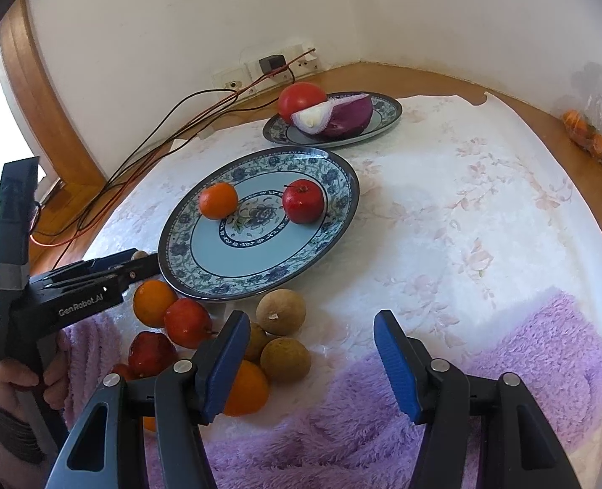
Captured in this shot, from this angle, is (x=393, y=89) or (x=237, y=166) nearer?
(x=237, y=166)

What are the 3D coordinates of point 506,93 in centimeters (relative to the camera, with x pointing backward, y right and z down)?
(-30.6, 38.4, -29.3)

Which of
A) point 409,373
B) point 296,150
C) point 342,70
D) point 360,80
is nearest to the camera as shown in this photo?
point 409,373

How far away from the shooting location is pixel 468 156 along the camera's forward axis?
0.651 ft

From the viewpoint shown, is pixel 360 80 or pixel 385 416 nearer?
pixel 385 416

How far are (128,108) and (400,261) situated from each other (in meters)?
0.610

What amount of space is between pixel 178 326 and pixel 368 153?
224 millimetres

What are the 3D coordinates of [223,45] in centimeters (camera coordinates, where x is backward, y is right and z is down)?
(-44.0, -18.1, -45.5)

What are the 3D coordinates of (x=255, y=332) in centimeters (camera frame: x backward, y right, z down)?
(-12.9, -2.4, 4.6)

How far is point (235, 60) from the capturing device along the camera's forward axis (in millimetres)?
477

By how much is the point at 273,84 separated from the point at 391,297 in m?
0.607

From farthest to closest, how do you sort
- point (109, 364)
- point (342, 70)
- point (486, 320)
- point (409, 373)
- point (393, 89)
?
point (342, 70) → point (393, 89) → point (109, 364) → point (486, 320) → point (409, 373)

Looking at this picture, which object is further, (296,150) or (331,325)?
(296,150)

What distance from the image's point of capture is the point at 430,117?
10.37 inches

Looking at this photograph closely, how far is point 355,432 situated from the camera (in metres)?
0.085

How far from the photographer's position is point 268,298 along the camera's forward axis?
5.26 inches

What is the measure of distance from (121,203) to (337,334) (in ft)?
1.344

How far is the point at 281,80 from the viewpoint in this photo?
1.814 ft

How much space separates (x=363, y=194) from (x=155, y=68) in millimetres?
545

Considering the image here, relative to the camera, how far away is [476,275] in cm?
13.0

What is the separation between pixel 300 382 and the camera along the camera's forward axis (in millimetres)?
121

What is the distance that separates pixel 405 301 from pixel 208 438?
0.455 feet

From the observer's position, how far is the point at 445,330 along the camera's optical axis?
0.116 m
